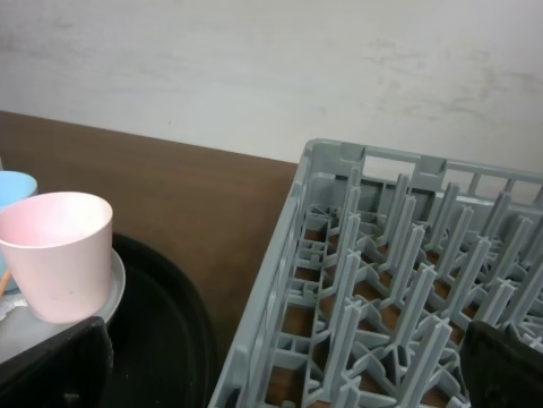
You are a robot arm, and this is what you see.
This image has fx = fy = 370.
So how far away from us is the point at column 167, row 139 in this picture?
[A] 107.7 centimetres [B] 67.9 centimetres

B

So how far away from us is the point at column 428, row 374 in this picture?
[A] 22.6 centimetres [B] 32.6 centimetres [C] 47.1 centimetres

A

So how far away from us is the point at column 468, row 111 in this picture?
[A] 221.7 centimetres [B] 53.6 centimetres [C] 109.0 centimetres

B

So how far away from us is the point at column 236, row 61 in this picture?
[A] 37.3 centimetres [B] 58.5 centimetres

B

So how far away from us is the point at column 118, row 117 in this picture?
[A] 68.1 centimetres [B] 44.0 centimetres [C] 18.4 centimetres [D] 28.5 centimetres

A

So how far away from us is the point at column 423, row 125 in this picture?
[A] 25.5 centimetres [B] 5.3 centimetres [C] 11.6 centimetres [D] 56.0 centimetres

D

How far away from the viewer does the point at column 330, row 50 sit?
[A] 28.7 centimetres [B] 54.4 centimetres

B

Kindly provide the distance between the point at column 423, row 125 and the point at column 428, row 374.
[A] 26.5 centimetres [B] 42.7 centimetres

B

